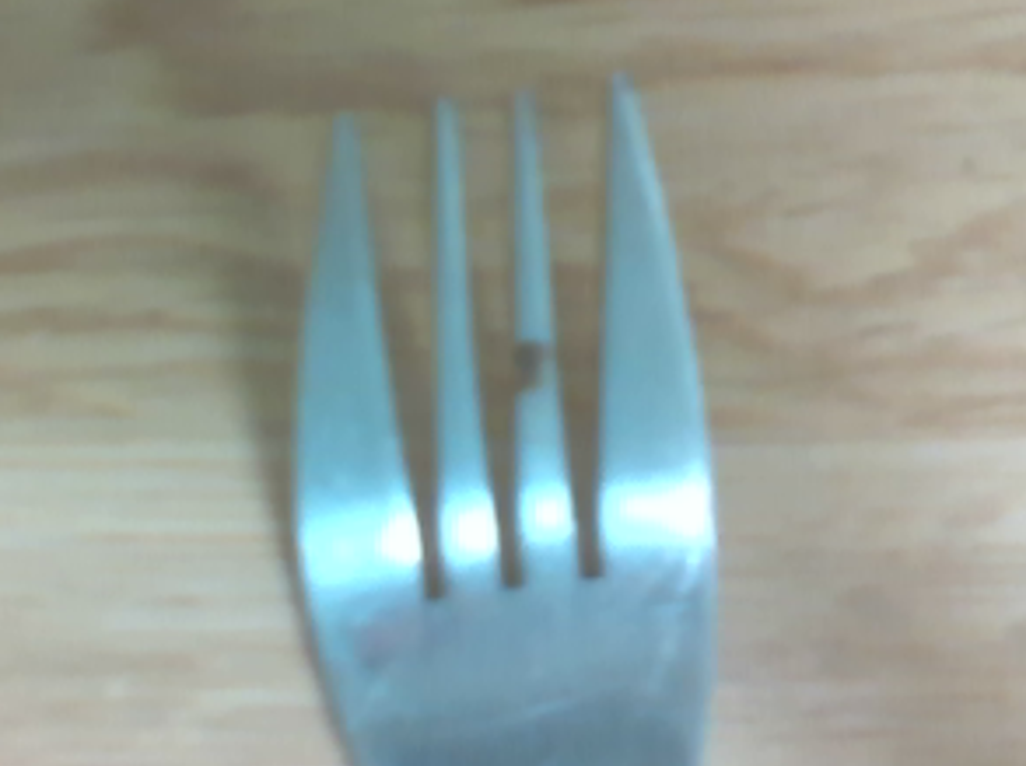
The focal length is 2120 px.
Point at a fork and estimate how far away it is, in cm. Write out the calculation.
Position in the image: (513, 592)
Edges: (309, 638), (717, 607)
Apparent size = sqrt((717 - 309)^2 + (638 - 607)^2) = 409 px
True size ≈ 2.8 cm
Distance = focal length * true size / apparent size = 2120 * 2.8 / 409 = 14.5 cm
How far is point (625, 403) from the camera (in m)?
0.147
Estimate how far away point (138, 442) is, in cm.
14.9
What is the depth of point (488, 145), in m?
0.148
